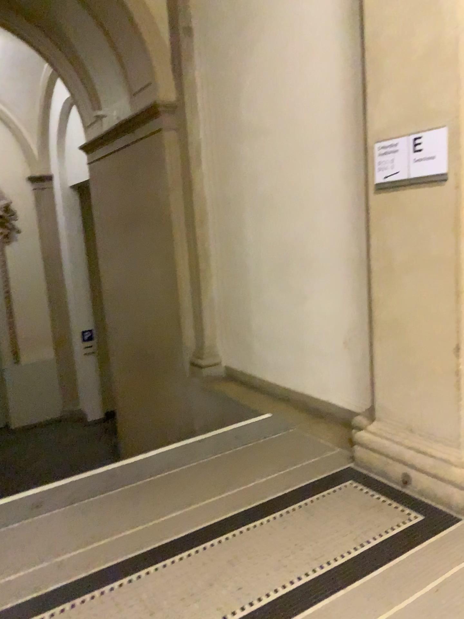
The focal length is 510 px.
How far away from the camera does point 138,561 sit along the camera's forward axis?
2250 mm

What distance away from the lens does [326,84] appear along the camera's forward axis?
11.0 ft

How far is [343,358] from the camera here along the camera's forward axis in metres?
3.53

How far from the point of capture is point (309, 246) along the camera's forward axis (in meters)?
3.71

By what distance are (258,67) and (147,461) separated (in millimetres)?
2991

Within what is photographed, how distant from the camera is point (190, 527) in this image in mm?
2482

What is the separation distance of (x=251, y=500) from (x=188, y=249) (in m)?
2.75

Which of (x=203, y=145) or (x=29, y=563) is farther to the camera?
(x=203, y=145)

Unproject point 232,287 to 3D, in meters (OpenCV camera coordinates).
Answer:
(0.01, -0.14, 4.69)

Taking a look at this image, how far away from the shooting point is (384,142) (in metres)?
2.63

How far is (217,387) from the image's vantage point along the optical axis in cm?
474

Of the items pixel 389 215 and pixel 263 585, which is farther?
pixel 389 215

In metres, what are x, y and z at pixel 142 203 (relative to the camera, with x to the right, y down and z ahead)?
(-0.84, -0.95, 4.90)

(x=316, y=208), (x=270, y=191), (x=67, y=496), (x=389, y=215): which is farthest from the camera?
(x=270, y=191)

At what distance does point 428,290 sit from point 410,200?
0.46 m

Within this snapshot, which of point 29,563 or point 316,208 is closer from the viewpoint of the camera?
point 29,563

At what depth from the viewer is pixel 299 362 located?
3965mm

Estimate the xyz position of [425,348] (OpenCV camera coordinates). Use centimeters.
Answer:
(99, 23, 262)

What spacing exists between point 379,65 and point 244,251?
6.84ft

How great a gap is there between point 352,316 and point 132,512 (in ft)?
5.99

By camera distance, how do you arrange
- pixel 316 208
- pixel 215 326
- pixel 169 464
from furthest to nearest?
pixel 215 326, pixel 316 208, pixel 169 464

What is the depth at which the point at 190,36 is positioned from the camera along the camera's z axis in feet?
15.2

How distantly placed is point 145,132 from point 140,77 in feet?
1.67
